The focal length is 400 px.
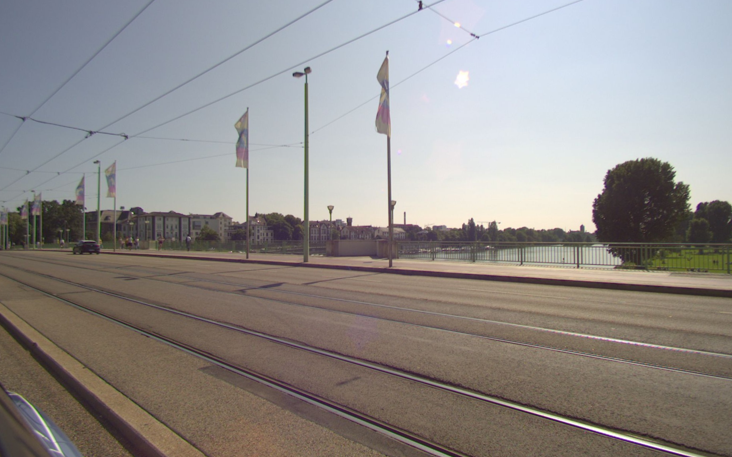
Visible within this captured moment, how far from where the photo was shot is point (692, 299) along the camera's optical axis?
9.94 m

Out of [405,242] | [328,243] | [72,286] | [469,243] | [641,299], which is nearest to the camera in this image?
[641,299]

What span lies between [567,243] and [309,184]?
1338cm

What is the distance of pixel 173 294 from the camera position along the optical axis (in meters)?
9.53

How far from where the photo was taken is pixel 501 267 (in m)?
17.3

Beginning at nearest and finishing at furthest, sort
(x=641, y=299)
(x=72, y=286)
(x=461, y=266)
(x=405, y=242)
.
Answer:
(x=641, y=299) → (x=72, y=286) → (x=461, y=266) → (x=405, y=242)

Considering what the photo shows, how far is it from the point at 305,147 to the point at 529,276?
14.0 meters

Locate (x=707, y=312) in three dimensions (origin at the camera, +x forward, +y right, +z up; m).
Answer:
(7.79, 6.60, -1.59)

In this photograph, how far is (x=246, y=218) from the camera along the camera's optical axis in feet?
86.3

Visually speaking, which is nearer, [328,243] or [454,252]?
[454,252]

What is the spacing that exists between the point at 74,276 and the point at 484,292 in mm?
14234

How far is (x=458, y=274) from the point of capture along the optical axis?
15.5 meters

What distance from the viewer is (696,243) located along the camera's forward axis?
14947mm

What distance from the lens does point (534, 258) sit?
1879 cm

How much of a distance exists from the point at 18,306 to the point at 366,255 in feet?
67.1

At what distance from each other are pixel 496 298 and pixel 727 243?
1105cm

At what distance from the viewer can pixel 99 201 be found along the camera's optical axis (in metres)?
47.8

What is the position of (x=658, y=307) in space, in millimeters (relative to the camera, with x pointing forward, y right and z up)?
(8427, 6138, -1614)

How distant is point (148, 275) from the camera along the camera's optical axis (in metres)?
14.6

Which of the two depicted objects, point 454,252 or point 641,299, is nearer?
point 641,299

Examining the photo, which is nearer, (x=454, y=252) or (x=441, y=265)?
(x=441, y=265)

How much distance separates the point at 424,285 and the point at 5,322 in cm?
1010

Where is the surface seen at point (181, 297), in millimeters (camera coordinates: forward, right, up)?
(9147, -4293, -1554)
